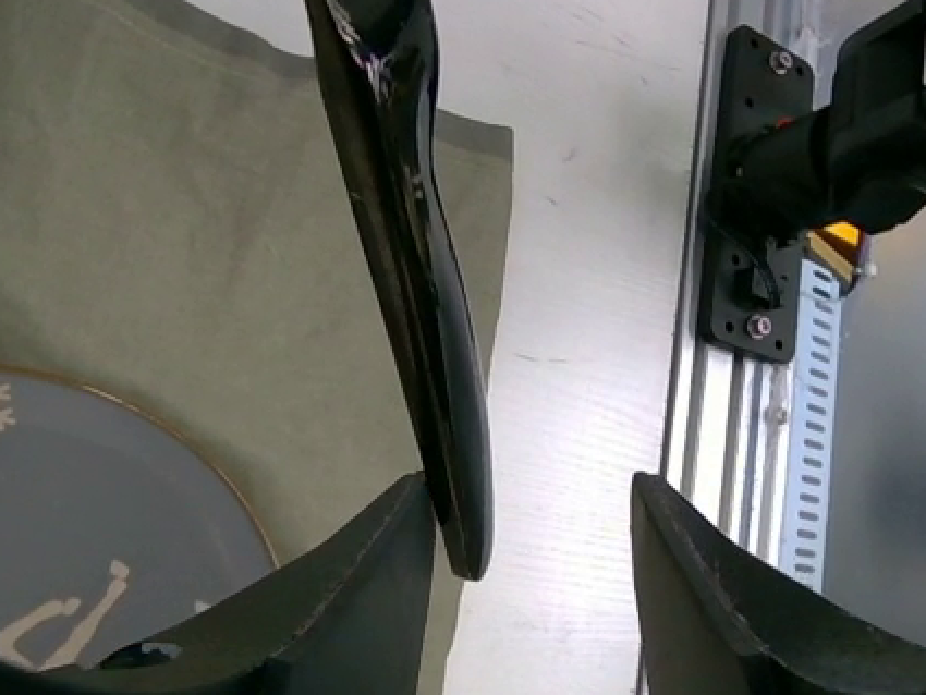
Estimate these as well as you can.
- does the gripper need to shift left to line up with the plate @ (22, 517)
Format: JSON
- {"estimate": true}
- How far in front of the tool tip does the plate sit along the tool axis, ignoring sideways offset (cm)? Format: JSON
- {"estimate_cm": 6.8}
